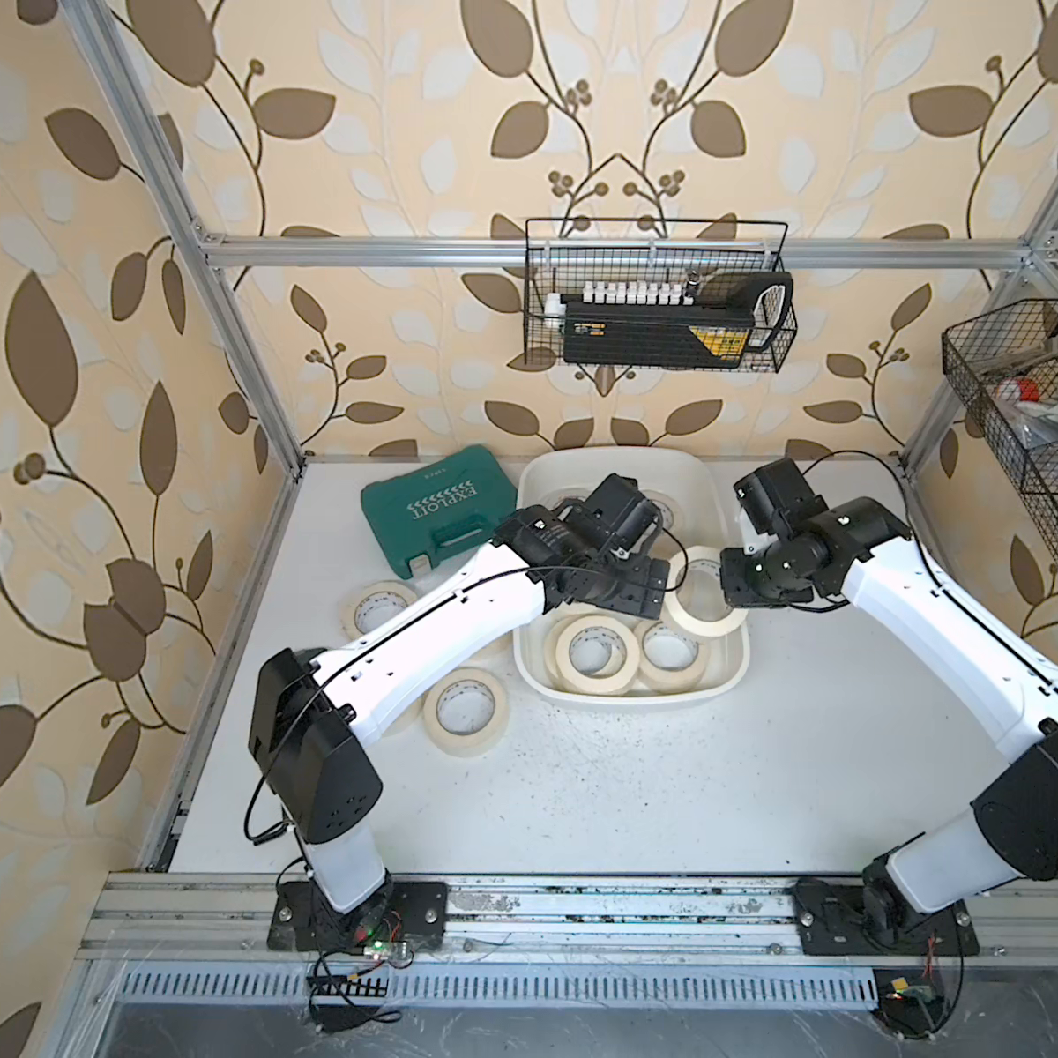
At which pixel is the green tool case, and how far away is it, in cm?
(422, 515), 108.5 cm
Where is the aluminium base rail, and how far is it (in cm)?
(512, 938), 74.3 cm
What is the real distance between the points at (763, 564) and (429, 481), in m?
0.645
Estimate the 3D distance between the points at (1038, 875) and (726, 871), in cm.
40.7
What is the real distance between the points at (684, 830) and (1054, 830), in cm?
48.2
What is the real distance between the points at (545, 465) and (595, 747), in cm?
46.9
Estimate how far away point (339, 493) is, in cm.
121.0
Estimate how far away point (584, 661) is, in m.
0.964
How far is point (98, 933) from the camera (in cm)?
75.0
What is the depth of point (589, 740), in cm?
89.6
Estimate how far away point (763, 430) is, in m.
1.213
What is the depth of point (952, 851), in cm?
56.3
